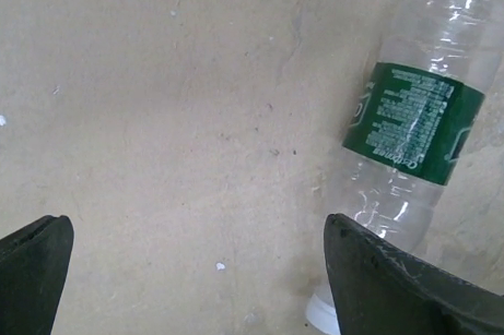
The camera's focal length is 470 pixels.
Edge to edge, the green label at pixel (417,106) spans 6.1 centimeters.
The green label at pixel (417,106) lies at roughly 24.9 centimeters from the camera.
